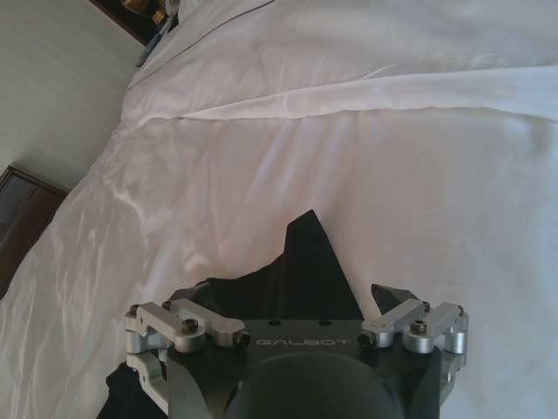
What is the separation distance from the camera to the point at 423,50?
28.0cm

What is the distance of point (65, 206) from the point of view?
1.377 m

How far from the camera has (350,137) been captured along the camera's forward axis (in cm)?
34.2

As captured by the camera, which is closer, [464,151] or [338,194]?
[464,151]

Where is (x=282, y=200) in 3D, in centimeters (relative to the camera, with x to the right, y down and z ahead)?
(0.8, -1.3, 37.6)

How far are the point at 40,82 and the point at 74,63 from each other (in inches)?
13.04

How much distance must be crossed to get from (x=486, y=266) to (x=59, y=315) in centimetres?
81.7

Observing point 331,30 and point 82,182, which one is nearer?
point 331,30

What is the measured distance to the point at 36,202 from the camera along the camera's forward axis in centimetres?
264.3

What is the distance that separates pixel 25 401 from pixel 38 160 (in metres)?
2.979

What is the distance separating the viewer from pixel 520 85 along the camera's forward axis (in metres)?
0.226

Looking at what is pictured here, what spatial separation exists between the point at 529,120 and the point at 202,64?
1.985ft

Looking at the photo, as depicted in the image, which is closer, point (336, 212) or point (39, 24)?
point (336, 212)

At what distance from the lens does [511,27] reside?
9.36 inches

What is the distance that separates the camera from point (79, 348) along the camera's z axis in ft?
1.857

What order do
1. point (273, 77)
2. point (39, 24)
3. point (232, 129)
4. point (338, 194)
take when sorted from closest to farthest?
point (338, 194)
point (273, 77)
point (232, 129)
point (39, 24)

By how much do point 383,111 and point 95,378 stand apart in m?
0.509

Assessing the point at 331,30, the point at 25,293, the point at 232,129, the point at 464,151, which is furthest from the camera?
the point at 25,293

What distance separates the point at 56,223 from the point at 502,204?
150.7 cm

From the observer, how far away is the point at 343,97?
343mm

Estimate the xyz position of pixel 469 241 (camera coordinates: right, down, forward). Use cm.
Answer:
(12.5, 1.9, 21.9)

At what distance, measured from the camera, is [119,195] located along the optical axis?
86.7cm

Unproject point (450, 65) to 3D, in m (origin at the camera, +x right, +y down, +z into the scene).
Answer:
(0.134, -0.112, 0.260)
